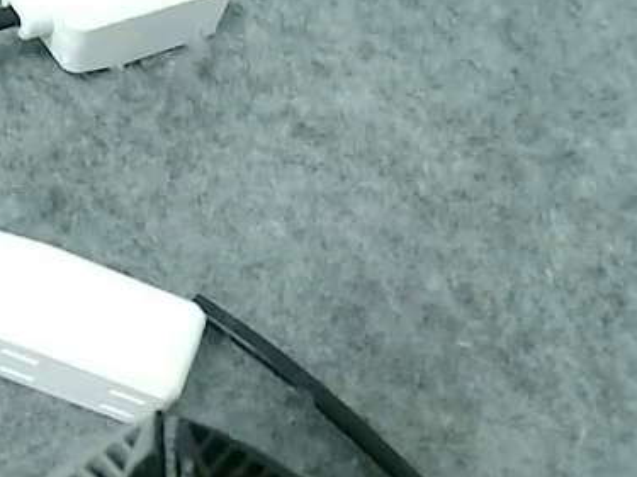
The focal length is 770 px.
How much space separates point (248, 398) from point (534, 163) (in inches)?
4.88

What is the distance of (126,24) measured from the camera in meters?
0.186

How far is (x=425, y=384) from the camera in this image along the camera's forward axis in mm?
200

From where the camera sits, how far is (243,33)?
8.84 inches

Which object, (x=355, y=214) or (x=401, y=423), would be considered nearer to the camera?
(x=401, y=423)

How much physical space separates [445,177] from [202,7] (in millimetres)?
85

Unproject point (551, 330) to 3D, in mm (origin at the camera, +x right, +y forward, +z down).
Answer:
(66, 224, 26)

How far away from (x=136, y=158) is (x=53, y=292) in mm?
61

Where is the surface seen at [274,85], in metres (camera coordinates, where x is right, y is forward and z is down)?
(-0.013, 0.221, -0.043)

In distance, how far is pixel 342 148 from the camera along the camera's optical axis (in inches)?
8.73

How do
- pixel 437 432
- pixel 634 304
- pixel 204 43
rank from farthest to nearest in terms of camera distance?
pixel 634 304
pixel 204 43
pixel 437 432

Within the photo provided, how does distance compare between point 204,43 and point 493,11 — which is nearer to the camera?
point 204,43

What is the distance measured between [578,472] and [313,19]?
149 millimetres

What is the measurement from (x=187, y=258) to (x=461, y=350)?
78mm

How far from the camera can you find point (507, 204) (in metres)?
0.237

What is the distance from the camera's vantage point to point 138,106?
0.657 ft

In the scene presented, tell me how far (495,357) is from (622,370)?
0.139 ft

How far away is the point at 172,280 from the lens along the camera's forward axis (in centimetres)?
18.4

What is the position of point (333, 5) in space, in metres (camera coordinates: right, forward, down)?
(0.004, 0.243, -0.071)

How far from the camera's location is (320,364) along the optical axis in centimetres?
19.0

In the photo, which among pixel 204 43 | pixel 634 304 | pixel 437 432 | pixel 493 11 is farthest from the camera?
pixel 493 11

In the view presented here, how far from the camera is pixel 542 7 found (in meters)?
0.282

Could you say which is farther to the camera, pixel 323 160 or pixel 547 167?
pixel 547 167
